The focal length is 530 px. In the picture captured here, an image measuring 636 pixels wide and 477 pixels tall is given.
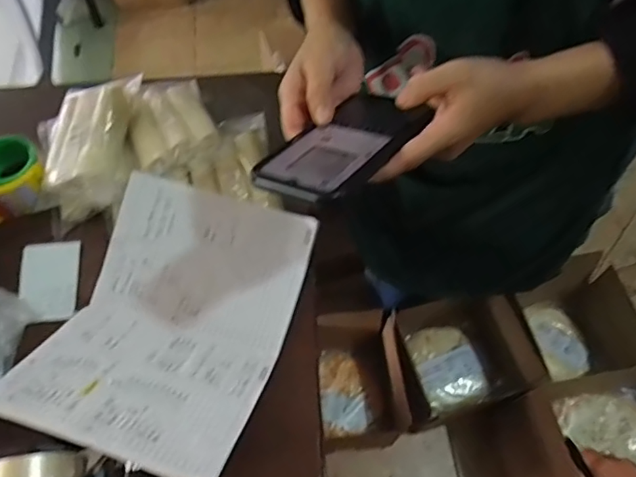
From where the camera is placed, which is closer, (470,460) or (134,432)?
(134,432)

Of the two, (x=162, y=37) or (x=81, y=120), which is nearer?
(x=81, y=120)

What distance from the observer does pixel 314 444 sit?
554 millimetres

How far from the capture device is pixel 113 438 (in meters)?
0.477

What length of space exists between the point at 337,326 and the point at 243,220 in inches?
23.54

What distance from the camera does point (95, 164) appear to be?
641 mm

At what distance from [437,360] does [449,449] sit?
0.225 meters

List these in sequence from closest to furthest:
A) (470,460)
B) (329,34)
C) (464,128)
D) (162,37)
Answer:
(464,128) < (329,34) < (470,460) < (162,37)

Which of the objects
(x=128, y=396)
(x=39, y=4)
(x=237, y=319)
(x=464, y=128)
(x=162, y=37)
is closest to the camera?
(x=464, y=128)

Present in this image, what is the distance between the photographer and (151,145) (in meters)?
0.698

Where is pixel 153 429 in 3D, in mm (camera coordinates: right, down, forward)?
(-159, 184, 496)

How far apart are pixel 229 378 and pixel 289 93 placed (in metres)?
0.307

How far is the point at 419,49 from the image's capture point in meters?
0.512

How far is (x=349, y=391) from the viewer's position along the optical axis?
3.900 feet

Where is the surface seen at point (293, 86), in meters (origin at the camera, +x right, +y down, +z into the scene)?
(-0.023, -0.132, 0.470)

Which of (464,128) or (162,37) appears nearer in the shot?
(464,128)

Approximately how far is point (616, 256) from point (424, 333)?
610 millimetres

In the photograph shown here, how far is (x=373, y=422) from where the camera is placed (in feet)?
3.673

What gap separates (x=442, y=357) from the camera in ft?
4.048

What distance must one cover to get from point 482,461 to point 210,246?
0.843 meters

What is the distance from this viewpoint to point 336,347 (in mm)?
1213

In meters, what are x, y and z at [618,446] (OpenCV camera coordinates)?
(0.607, 0.423, 1.094)

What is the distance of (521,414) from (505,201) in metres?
0.507
